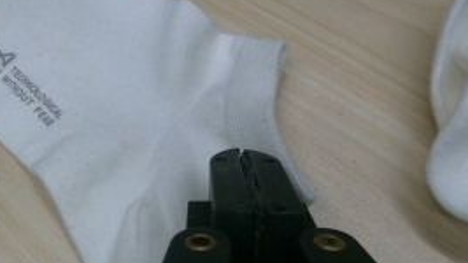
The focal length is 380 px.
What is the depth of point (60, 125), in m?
0.113
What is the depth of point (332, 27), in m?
0.144
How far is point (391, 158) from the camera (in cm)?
11.9
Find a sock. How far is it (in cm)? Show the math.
Location: (93, 69)
Opposite edges: (25, 162), (207, 18)
Size in the image = √((207 - 25)² + (162 - 18)²) = 232 px
Actual size ≈ 7.8 cm
Depth = focal length × actual size / size in the image = 380 × 7.8 / 232 = 12.8 cm
